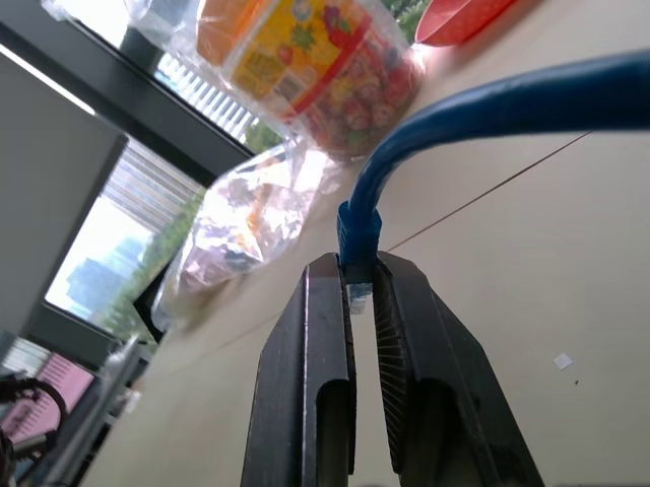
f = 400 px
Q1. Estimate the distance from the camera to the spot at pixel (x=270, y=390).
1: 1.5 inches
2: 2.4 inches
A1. 2

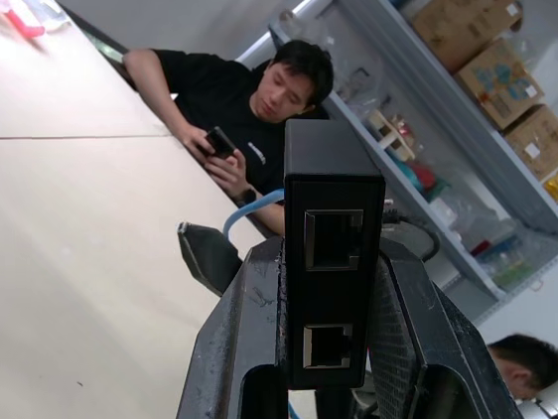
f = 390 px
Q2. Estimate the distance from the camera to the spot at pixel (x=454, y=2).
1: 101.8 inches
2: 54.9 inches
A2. 2

